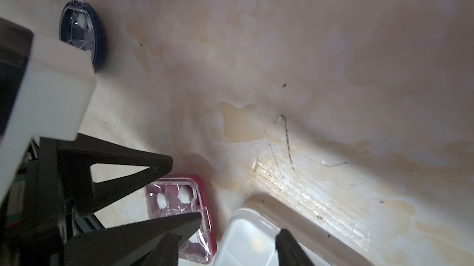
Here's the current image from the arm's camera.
Q1. Do you know how far the fingertips are from the white pillbox @ (246, 256)?
A1. About 2.7 inches.

